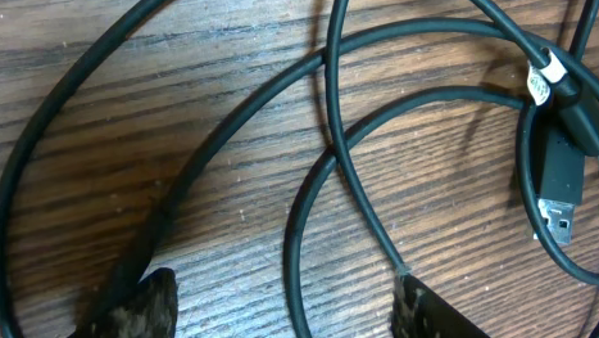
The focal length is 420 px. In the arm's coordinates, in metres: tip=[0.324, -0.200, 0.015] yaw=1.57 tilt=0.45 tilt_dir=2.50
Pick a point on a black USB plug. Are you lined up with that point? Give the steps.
Black USB plug: pixel (559, 158)
Spot straight below the gripper: (263, 257)
Error right in the image ~ 0.095 m
Error up in the image ~ 0.027 m
Image right, in the arm's axes = (cos(yaw), sin(yaw)) = (cos(1.57), sin(1.57)) = (0.001, 1.000)
Image up, in the arm's axes = (-sin(yaw), cos(yaw)) = (-1.000, 0.001)
Move = error right * image right + error up * image up = 0.095 * (0.001, 1.000) + 0.027 * (-1.000, 0.001) = (-0.027, 0.095) m
New position = tip + move = (0.324, -0.200) + (-0.027, 0.095) = (0.297, -0.105) m
Length of the move = sqrt((-0.027)**2 + 0.095**2) = 0.099 m
Lined up (within 0.02 m)? 0.099 >= 0.02, so no
